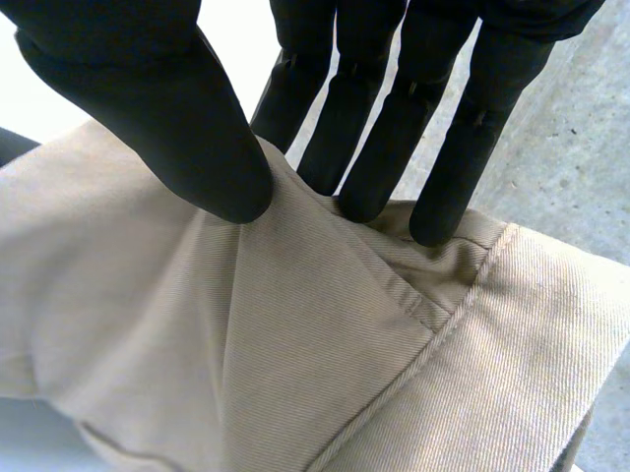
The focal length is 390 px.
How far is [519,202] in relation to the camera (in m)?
0.635

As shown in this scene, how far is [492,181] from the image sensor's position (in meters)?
0.660

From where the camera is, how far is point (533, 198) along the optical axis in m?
0.623

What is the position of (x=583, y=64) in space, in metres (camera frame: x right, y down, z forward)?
(0.412, -0.256, 0.582)

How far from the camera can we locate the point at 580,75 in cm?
58.5

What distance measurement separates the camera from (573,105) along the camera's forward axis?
0.590m

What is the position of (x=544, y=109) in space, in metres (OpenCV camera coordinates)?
(0.372, -0.197, 0.613)

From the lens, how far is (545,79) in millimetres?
612

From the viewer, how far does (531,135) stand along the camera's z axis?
625 millimetres

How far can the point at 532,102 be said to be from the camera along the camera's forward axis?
0.624 metres

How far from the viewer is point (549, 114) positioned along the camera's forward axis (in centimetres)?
60.9
